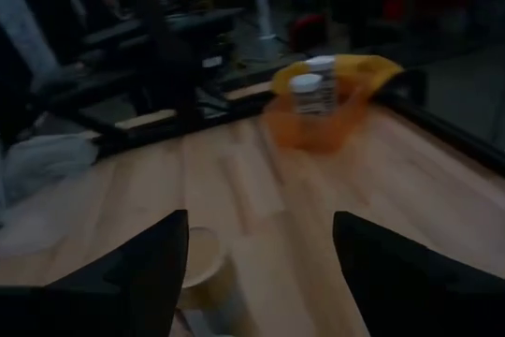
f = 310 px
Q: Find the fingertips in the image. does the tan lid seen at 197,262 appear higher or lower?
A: lower
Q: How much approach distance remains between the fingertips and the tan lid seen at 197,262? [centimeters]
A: 7.9 centimeters
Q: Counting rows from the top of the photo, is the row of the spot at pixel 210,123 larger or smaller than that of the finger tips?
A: smaller
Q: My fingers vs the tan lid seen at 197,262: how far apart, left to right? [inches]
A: 1.5 inches left
